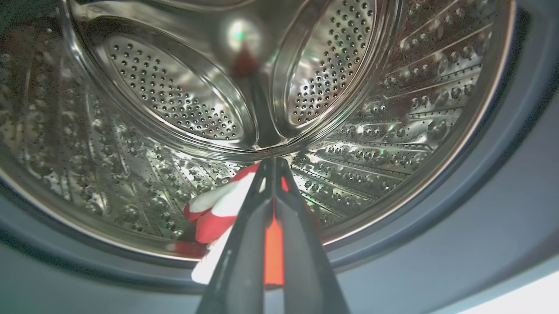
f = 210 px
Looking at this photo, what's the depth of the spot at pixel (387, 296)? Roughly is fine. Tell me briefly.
Estimated at 7 inches.

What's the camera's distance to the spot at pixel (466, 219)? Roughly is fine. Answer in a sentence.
That's 6 inches.

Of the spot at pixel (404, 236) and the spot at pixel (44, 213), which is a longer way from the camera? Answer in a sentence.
The spot at pixel (404, 236) is further away.

